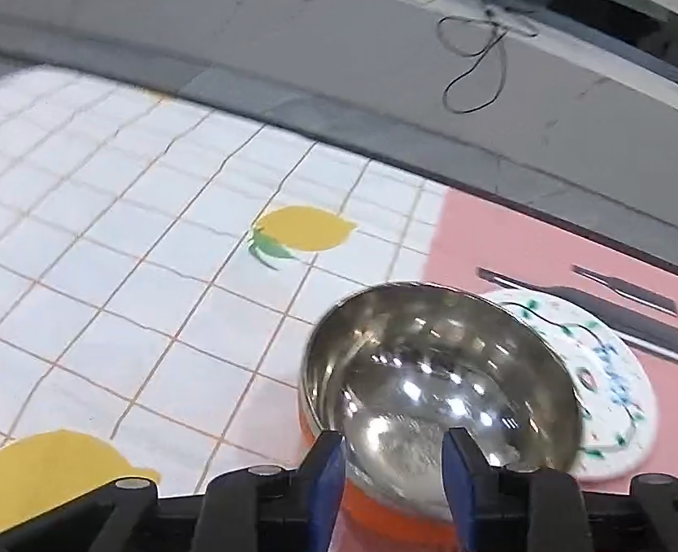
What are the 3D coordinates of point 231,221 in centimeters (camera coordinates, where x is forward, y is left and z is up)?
(40.7, 7.3, 3.7)

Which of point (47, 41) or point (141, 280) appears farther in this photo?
point (47, 41)

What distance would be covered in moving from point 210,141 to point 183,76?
3.489 ft

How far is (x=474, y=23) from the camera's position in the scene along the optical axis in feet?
4.12

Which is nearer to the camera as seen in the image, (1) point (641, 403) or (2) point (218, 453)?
(2) point (218, 453)

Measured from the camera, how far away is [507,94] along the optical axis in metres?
1.34

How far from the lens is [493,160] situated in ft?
4.68

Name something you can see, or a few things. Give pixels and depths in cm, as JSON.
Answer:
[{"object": "orange bowl", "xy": [440, 408], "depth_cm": 27.0}]

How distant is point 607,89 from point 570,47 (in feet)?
0.54

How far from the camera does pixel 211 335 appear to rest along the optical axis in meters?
0.33

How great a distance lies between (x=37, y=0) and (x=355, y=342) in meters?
1.71

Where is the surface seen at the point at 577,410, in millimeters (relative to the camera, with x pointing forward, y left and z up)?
(249, -105, -59)

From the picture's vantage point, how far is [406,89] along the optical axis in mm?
1388

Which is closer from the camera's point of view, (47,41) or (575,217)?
(575,217)

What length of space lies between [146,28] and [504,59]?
91.7cm

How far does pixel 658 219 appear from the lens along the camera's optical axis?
141.1 cm

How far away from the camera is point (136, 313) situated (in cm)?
33.1

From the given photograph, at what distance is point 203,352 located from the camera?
32.1cm
